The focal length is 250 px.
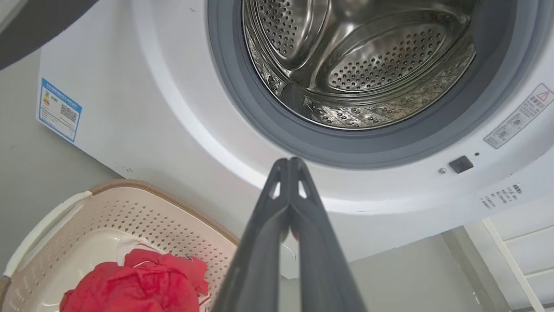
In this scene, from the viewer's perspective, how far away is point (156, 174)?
0.462 metres

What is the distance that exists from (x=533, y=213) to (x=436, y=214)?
59.56 inches

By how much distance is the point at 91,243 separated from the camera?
43.6 centimetres

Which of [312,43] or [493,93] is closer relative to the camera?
[493,93]

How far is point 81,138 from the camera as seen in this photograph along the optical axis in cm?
45.1

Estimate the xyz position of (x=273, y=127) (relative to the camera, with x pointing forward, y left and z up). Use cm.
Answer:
(35.8, 0.5, 4.0)

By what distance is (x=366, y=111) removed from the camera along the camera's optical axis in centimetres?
65.3

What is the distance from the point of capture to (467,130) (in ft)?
0.936

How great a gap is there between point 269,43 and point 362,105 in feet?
0.970

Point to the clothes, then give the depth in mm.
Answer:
[130, 302], 318 mm

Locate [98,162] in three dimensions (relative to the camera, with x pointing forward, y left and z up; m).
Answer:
(0.500, 0.337, -0.012)

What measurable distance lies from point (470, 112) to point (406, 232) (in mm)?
215

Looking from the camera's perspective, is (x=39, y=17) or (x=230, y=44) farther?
(x=230, y=44)

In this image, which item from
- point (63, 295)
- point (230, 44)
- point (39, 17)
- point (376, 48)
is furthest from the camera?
point (376, 48)

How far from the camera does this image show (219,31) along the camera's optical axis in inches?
11.45

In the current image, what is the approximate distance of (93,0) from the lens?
0.229 m

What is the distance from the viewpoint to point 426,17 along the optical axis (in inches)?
21.25

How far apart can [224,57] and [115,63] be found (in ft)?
0.467
